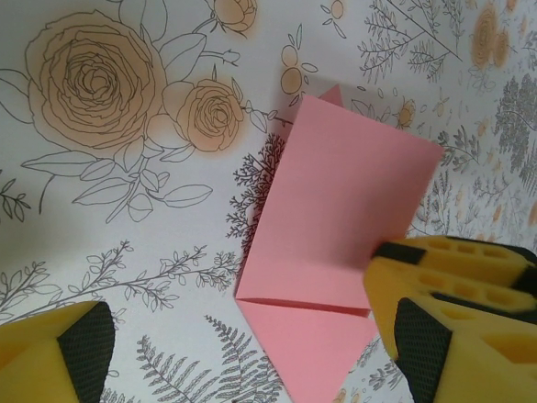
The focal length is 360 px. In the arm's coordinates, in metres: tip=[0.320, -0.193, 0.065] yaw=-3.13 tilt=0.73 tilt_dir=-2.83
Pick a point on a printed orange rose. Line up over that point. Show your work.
Printed orange rose: at (97, 84)
Going straight down, the gripper lands at: (161, 252)
Error right in the image: about -0.016 m
Error up in the image: about 0.059 m
Image right, in the arm's axes = (cos(yaw), sin(yaw)) = (cos(-3.13), sin(-3.13)) = (-1.000, -0.012)
Image up, in the arm's axes = (-sin(yaw), cos(yaw)) = (0.012, -1.000)
Move = error right * image right + error up * image up = -0.016 * (-1.000, -0.012) + 0.059 * (0.012, -1.000) = (0.017, -0.059) m
New position = tip + move = (0.320, -0.193) + (0.017, -0.059) = (0.337, -0.252) m
Distance to move = sqrt(0.017^2 + (-0.059)^2) = 0.061 m
Lined up to begin with (within 0.02 m)? 0.061 >= 0.02, so no
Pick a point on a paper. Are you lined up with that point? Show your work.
Paper: at (352, 178)
Going straight down, the gripper lands at: (161, 252)
Error right in the image: about 0.089 m
Error up in the image: about 0.016 m
Image right, in the arm's axes = (cos(yaw), sin(yaw)) = (cos(-3.13), sin(-3.13)) = (-1.000, -0.012)
Image up, in the arm's axes = (-sin(yaw), cos(yaw)) = (0.012, -1.000)
Move = error right * image right + error up * image up = 0.089 * (-1.000, -0.012) + 0.016 * (0.012, -1.000) = (-0.089, -0.017) m
New position = tip + move = (0.320, -0.193) + (-0.089, -0.017) = (0.231, -0.210) m
Distance to move = sqrt((-0.089)^2 + (-0.017)^2) = 0.091 m
Lined up (within 0.02 m)? 0.091 >= 0.02, so no
